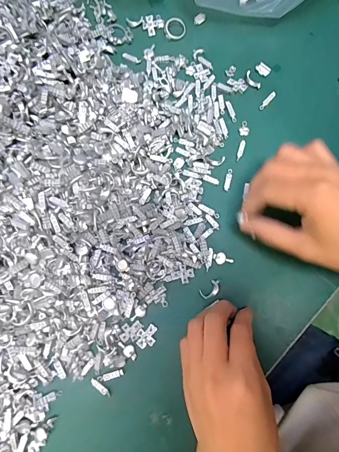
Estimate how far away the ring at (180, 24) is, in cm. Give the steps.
Endpoints: (175, 17), (175, 40)
True span ≈ 2.5 cm
Span in the image = 40 − 17 = 23 px
Focal length ≈ 330 px
Distance from the camera = focal length × true span / span in the image = 330 × 2.5 / 23 = 35.9 cm
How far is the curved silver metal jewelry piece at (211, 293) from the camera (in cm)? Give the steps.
Endpoints: (201, 297), (219, 282)
True span ≈ 2.1 cm
Span in the image = √((219 − 201)² + (297 − 282)²) = 23 px
Distance from the camera = focal length × true span / span in the image = 330 × 2.1 / 23 = 30.1 cm
